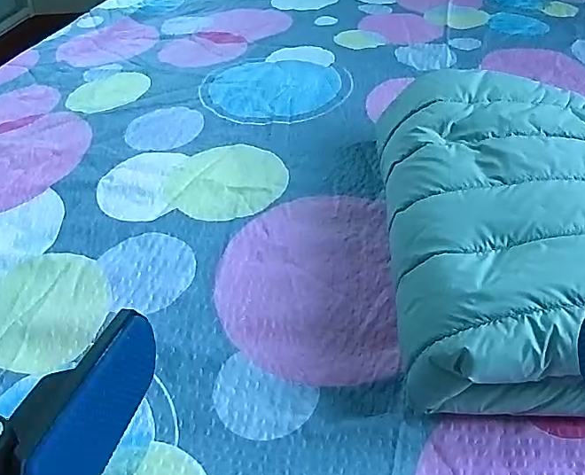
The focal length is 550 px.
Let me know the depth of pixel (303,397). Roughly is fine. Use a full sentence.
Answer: The picture puts pixel (303,397) at a depth of 31 cm.
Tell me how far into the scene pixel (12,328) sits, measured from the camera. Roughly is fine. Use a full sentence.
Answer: The camera sees pixel (12,328) at a depth of 34 cm.
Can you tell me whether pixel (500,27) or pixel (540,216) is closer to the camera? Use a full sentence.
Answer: Measured from the camera, the closer of pixel (500,27) and pixel (540,216) is pixel (540,216).
